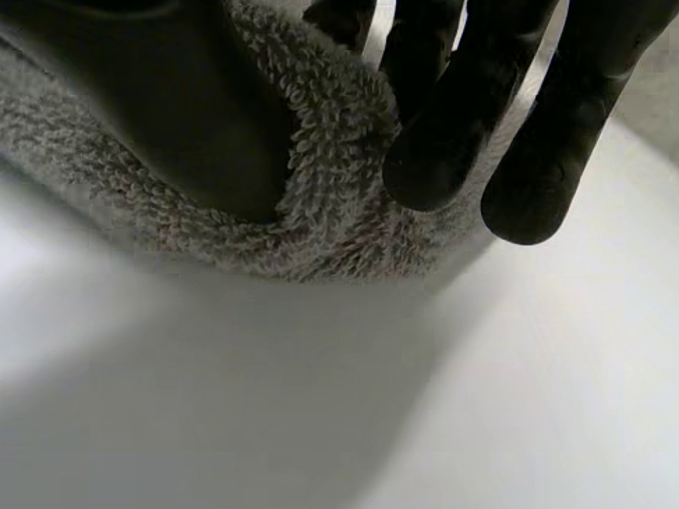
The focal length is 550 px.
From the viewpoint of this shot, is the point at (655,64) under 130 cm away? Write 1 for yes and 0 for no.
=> 1
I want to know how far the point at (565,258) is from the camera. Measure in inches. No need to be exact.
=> 14 in
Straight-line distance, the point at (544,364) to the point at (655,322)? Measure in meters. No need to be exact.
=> 0.12 m
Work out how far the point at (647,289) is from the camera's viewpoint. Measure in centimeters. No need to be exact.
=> 37 cm
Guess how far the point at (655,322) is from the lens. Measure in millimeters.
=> 353 mm
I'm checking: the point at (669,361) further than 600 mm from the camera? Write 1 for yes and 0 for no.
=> 0
